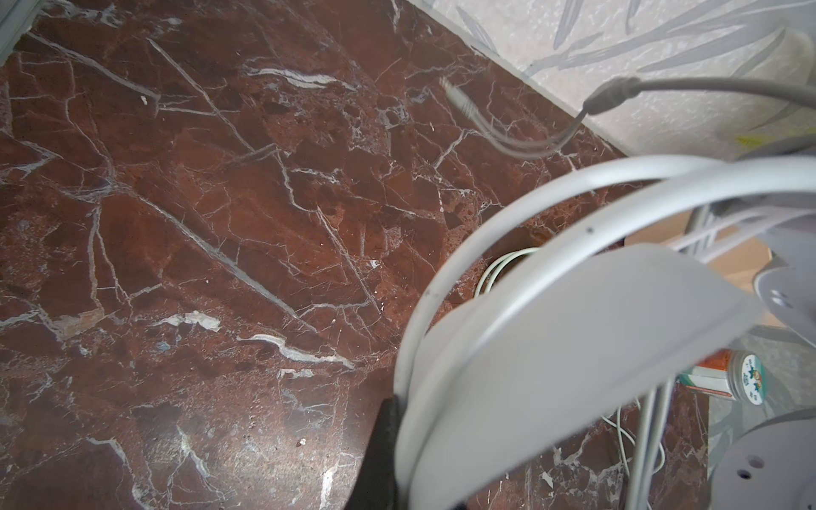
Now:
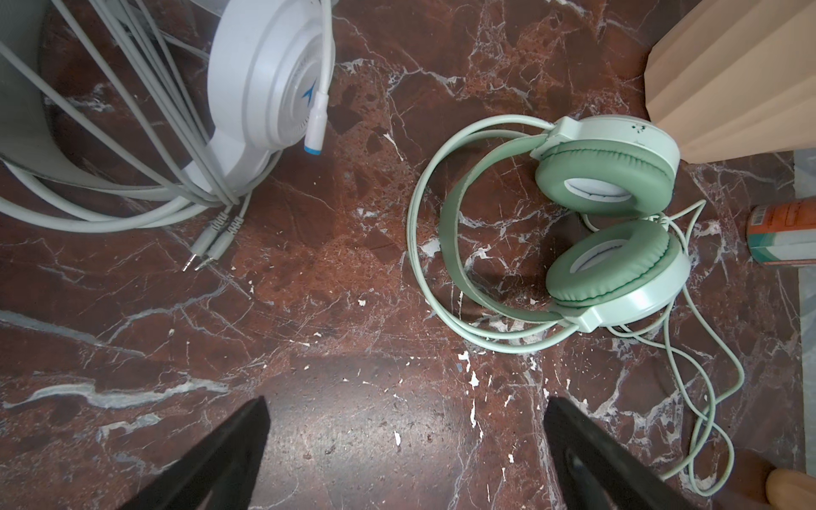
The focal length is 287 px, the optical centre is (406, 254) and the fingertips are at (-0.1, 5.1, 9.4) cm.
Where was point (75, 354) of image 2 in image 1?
[281, 318]
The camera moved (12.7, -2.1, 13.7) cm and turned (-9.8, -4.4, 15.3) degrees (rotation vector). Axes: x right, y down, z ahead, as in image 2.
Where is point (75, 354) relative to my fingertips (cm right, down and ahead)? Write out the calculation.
Same point in image 1: (281, 318)
Lens distortion: small
Without the rotation = (281, 318) rotated by (9.8, 4.4, -15.3) degrees = (323, 293)
Disparity in x = 323 - 75 = 248 px
Pixels from centre = 323 - 406 = -83 px
Depth = (focal length * move right - pixels from centre * move ahead) / disparity = (287 * 12.7 - (-83) * 13.7) / 248 = (3644.9 - (-1137.1)) / 248 = 4782 / 248 = 19.3 cm
Right of the camera ~ -22.4 cm
Down from the camera ~ 6.4 cm
Offset = (right, down, depth) - fingertips = (-22.4, 6.4, 19.3) - (-0.1, 5.1, 9.4) = (-22.3, 1.3, 9.9) cm
If I closed now, would that point be between the fingertips? no
